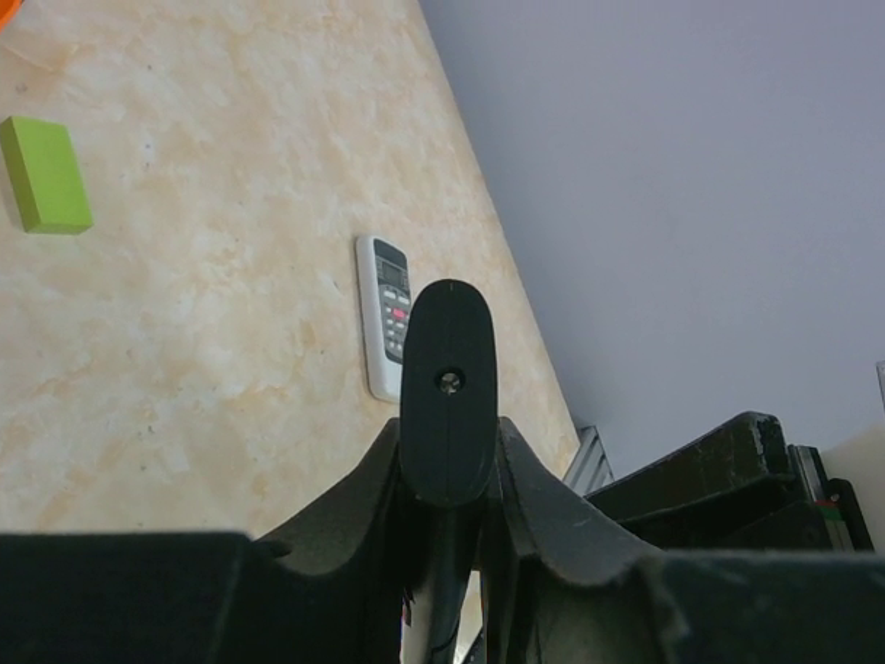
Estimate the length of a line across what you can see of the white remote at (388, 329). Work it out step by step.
Real size ≈ 13.3 cm
Edge pixels: (379, 238), (396, 402)
Size in the image = sqrt((396 - 379)^2 + (402 - 238)^2) = 165 px
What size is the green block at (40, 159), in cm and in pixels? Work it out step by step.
Real size ≈ 5.4 cm
Edge pixels: (29, 117), (61, 232)
Size in the image = sqrt((61 - 29)^2 + (232 - 117)^2) = 119 px
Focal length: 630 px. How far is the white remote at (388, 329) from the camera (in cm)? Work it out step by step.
Distance from the camera = focal length * real size / size in the image = 630 * 13.3 / 165 = 50.8 cm
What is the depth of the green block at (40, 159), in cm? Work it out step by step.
Distance from the camera = focal length * real size / size in the image = 630 * 5.4 / 119 = 28.6 cm
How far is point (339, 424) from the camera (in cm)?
43.1
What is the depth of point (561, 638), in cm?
6.5
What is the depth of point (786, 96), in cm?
69.3
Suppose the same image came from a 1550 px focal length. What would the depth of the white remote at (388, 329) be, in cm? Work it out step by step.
Distance from the camera = focal length * real size / size in the image = 1550 * 13.3 / 165 = 124.9 cm
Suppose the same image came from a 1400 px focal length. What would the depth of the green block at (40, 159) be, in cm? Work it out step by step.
Distance from the camera = focal length * real size / size in the image = 1400 * 5.4 / 119 = 63.5 cm
